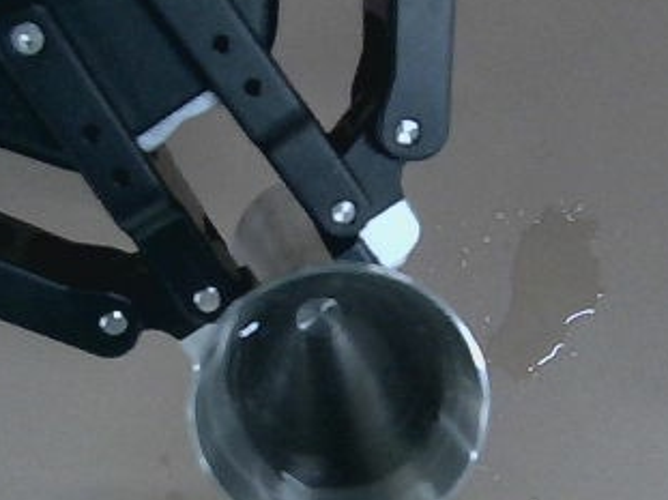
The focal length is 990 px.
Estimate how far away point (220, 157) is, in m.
0.354
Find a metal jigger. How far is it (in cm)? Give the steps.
Location: (342, 380)
Opposite edges: (204, 466), (473, 342)
Span in the image = √((473 − 204)² + (466 − 342)²) = 296 px
True span ≈ 4.8 cm
Distance = focal length × true span ÷ span in the image = 990 × 4.8 ÷ 296 = 16.1 cm
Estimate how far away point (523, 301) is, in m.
0.355
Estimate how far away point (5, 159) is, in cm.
35.6
